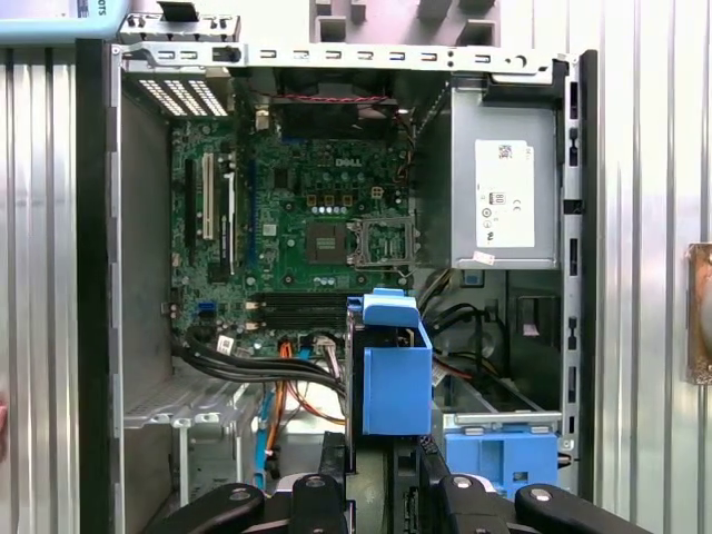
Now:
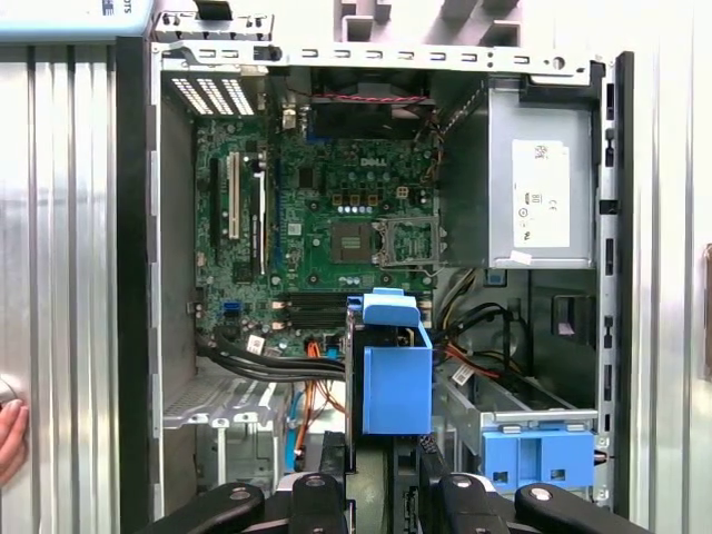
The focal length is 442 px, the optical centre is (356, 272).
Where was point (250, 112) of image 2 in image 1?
[224, 113]
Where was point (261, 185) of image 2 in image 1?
[231, 185]
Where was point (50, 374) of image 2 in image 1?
[28, 374]
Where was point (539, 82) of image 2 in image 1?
[500, 81]
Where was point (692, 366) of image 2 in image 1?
[674, 368]
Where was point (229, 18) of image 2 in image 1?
[195, 19]
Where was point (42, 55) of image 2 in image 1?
[21, 57]
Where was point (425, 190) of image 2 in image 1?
[400, 191]
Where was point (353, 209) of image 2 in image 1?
[327, 210]
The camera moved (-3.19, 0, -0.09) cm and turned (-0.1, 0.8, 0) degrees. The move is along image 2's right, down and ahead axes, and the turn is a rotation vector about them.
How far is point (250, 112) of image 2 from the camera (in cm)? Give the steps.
In image 1: (224, 113)
Lens distortion: small
Corrected for the turn = (224, 113) rotated by (0.1, -0.8, 0) degrees = (217, 111)
Disparity in x = 217 − 250 = -33 px
Pixels from centre = 217 − 356 = -139 px
Depth = (focal length × move right − pixels from centre × move ahead) / disparity = (442 × (-3.19) − (-139) × (-0.09)) / (-33) = (-1409.98 − 12.51) / (-33) = -1422.49 / (-33) = 43.1 cm
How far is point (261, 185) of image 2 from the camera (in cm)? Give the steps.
In image 1: (231, 185)
Lens distortion: small
Corrected for the turn = (231, 185) rotated by (0.1, -0.8, 0) degrees = (224, 184)
Disparity in x = 224 − 261 = -37 px
Pixels from centre = 224 − 356 = -132 px
Depth = (focal length × move right − pixels from centre × move ahead) / disparity = (442 × (-3.19) − (-132) × (-0.09)) / (-37) = (-1409.98 − 11.88) / (-37) = -1421.86 / (-37) = 38.4 cm
